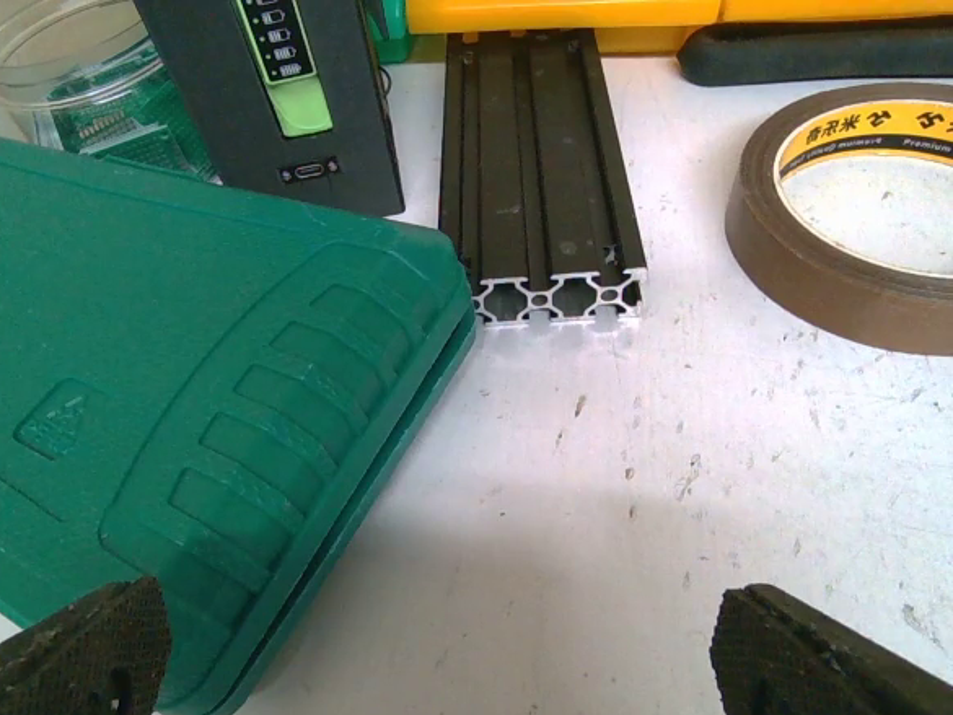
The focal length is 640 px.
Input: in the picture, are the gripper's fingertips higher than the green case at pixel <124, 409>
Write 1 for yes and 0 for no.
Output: 0
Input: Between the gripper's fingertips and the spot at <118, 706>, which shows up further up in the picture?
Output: the gripper's fingertips
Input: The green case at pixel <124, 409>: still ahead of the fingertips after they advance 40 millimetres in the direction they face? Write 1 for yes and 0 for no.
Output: 1
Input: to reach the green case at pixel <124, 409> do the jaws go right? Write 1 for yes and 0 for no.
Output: 0
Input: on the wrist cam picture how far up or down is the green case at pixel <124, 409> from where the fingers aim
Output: up: 10 millimetres
